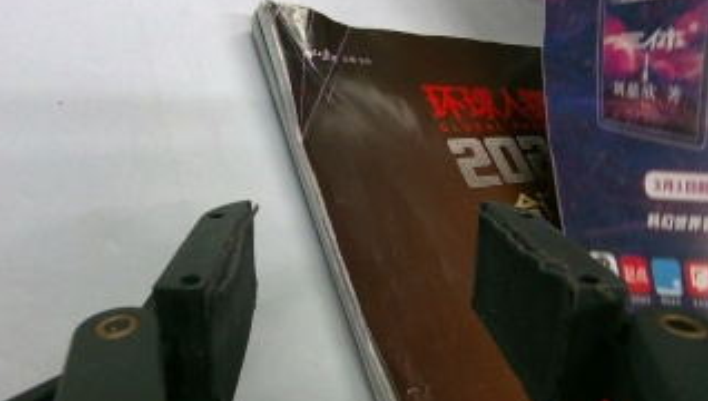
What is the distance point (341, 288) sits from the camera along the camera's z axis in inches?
5.61

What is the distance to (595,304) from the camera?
0.234 ft

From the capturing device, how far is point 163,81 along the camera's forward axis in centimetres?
15.6

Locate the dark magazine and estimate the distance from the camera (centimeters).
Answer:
[421,226], 16.8 centimeters

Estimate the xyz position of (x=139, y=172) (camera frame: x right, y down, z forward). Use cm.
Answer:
(-6.2, -0.8, 13.6)

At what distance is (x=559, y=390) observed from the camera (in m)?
0.075

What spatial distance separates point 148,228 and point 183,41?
0.075 meters

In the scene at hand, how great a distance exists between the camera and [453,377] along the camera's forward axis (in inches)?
5.63

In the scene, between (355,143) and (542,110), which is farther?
(542,110)

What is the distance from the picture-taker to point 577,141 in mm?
193

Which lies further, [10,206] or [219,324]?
[10,206]

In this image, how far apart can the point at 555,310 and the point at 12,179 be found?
0.130m

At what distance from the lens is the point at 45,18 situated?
0.487 feet

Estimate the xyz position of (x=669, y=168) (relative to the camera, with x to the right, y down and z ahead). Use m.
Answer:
(0.110, -0.011, 0.174)

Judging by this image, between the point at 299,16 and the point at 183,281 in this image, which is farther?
the point at 299,16

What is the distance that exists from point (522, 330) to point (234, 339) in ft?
0.162

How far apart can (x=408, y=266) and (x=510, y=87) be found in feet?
0.406

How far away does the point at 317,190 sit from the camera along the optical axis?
15.2 cm
